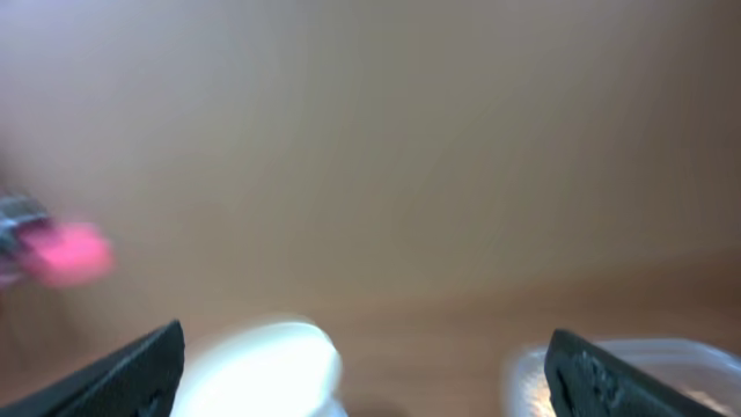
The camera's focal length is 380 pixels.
The sideways correction needed to align the end effector with the pink scoop located at (x=67, y=260) is 28.8 cm to the left.
Counting only the direction the gripper points, the pink scoop located at (x=67, y=260) is ahead of the jaw tips by 22.9 cm.
